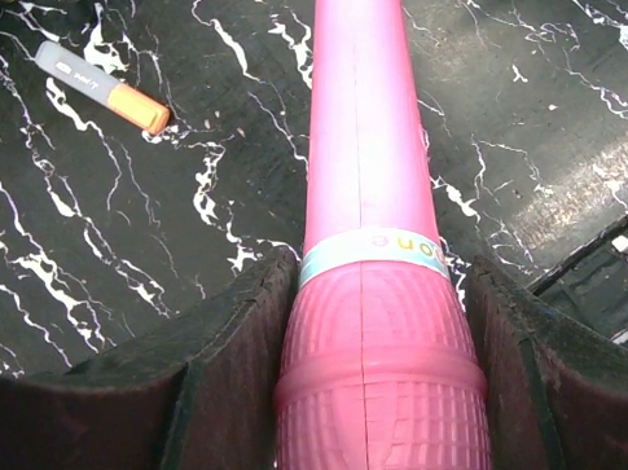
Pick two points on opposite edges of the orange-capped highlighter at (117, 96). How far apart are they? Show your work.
Physical size: about 12.2 cm
Opposite edges: (37, 50), (166, 125)
Apparent size = sqrt((166 - 37)^2 + (125 - 50)^2) = 149 px
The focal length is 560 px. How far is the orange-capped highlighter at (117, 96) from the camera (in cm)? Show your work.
Depth = focal length * physical size / apparent size = 560 * 12.2 / 149 = 45.9 cm
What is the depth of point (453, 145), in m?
0.426
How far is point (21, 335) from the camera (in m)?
0.479
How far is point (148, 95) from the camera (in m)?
0.449
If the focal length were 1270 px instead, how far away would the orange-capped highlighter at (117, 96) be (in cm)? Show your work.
Depth = focal length * physical size / apparent size = 1270 * 12.2 / 149 = 104.0 cm
